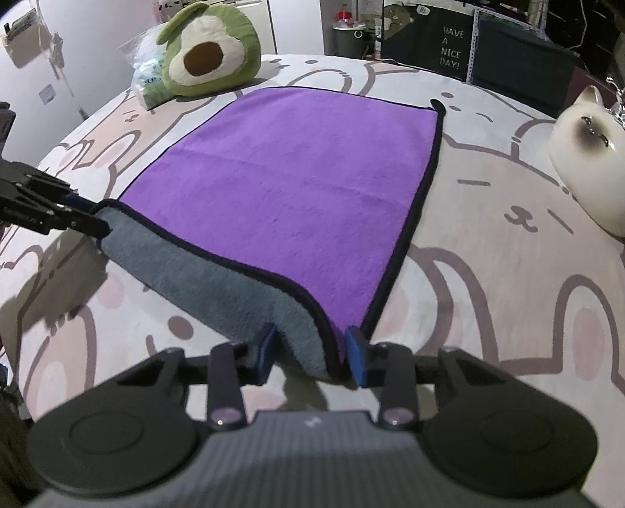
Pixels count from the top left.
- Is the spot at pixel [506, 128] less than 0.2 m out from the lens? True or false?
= False
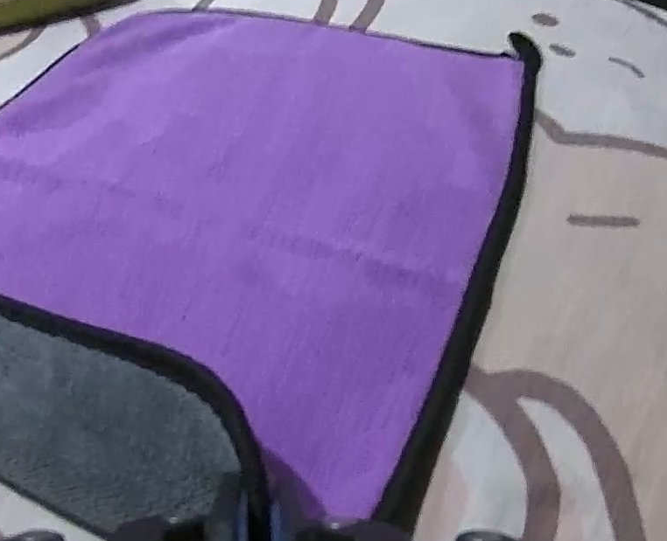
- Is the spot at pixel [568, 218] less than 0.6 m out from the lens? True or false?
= True
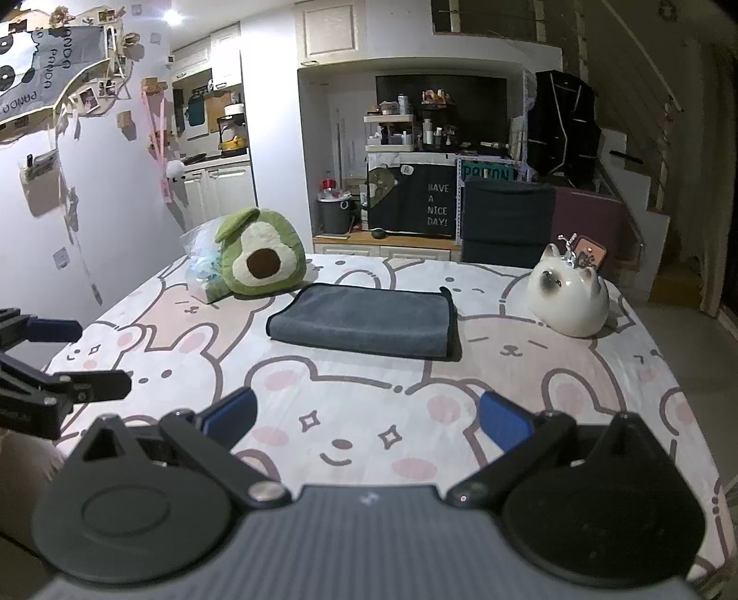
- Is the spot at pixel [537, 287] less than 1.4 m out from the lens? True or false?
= True
